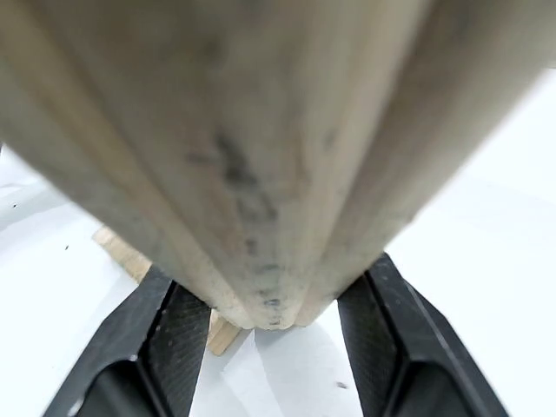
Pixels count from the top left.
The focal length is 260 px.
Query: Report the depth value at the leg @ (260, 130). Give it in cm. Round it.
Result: ~4 centimetres
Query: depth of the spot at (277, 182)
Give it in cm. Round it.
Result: ~4 centimetres
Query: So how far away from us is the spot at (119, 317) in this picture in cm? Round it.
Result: ~6 centimetres
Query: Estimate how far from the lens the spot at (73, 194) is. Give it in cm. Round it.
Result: ~5 centimetres
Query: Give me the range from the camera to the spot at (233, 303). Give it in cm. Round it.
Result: ~8 centimetres
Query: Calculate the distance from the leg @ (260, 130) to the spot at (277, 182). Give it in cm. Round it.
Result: ~1 centimetre
